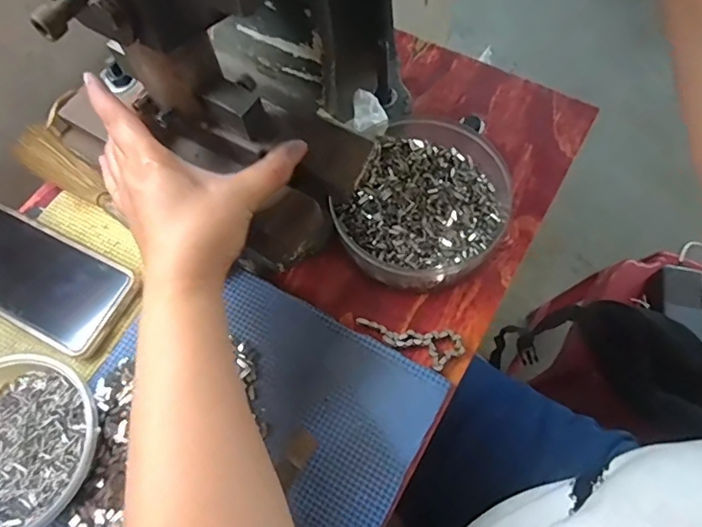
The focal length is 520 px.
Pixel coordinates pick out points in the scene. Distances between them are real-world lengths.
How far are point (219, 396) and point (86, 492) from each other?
0.153m

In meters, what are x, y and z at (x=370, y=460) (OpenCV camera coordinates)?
(0.014, 0.137, 0.364)

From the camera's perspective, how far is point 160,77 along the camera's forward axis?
0.998ft

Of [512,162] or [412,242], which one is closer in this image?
[412,242]

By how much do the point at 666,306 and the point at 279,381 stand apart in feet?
1.706

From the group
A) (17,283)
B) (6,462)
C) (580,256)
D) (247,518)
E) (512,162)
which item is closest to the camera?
(247,518)

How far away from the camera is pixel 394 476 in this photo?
36.1cm

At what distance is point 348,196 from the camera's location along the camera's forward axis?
382 mm

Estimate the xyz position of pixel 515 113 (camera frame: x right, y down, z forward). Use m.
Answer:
(0.151, -0.138, 0.481)

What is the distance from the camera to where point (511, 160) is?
468mm

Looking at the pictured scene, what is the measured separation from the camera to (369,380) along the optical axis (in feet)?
1.254

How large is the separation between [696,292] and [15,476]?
75.5 cm

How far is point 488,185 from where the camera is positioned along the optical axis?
0.434 m

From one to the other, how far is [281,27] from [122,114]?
0.422 feet

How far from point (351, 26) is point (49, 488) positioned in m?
0.398

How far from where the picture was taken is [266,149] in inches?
13.22

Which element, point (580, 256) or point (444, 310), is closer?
point (444, 310)

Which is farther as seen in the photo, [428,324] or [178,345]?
[428,324]

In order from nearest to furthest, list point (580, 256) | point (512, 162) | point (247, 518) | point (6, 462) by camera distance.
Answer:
1. point (247, 518)
2. point (6, 462)
3. point (512, 162)
4. point (580, 256)

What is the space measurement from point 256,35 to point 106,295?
0.748ft

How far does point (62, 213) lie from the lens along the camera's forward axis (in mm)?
452

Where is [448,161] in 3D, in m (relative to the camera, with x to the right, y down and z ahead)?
(0.082, -0.086, 0.442)

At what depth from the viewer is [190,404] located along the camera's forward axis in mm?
268
